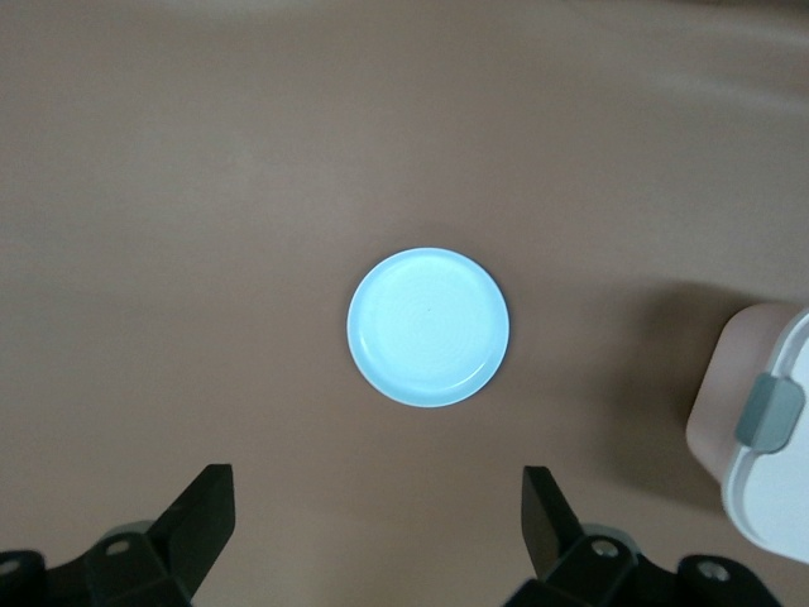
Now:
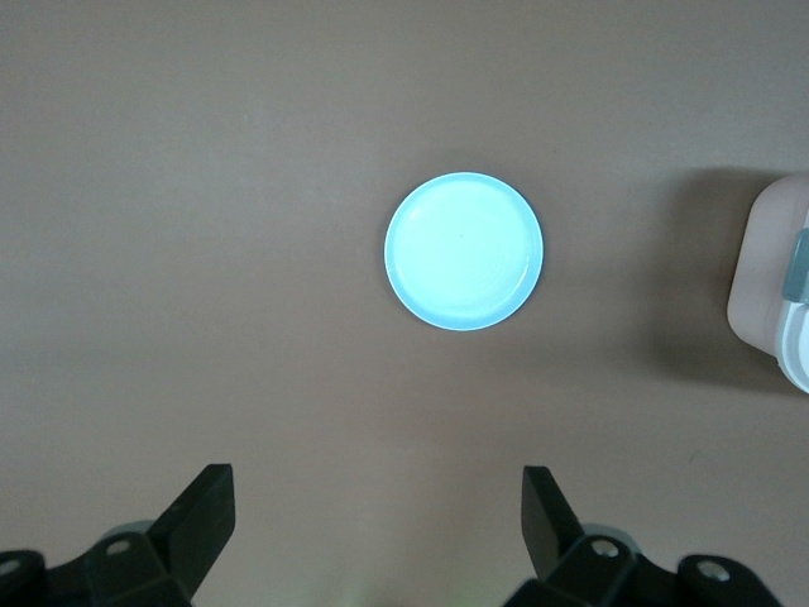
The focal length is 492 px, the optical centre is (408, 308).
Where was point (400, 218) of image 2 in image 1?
[369, 282]
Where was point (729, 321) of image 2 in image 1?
[687, 438]
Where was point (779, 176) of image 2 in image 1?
[755, 301]
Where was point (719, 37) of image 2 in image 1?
[712, 155]
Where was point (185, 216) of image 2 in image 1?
[153, 245]
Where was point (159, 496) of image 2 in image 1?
[83, 523]
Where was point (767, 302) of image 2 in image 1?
[723, 434]
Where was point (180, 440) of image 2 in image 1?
[113, 469]
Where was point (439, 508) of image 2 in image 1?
[368, 580]
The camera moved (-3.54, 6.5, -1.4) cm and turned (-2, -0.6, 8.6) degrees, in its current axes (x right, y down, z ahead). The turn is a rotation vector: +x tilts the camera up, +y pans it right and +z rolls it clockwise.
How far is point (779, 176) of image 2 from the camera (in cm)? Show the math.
Same point in image 1: (755, 301)
Lens distortion: small
Corrected for the turn = (755, 301) rotated by (2, 0.6, -8.6) degrees = (757, 231)
Shift in y = 231 - 176 = 55 px
Pixels from centre = 231 - 308 = -77 px
Depth = (focal length * move down - pixels from centre * move ahead) / shift = (492 * 6.5 - (-77) * (-1.4)) / 55 = (3198 - 107.8) / 55 = 3090.2 / 55 = 56.2 cm
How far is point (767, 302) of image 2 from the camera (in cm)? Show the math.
Same point in image 1: (723, 434)
Lens distortion: small
Corrected for the turn = (723, 434) rotated by (2, 0.6, -8.6) degrees = (742, 368)
Shift in y = 368 - 302 = 66 px
Pixels from centre = 368 - 308 = 60 px
Depth = (focal length * move down - pixels from centre * move ahead) / shift = (492 * 6.5 - 60 * (-1.4)) / 66 = (3198 - (-84)) / 66 = 3282 / 66 = 49.7 cm
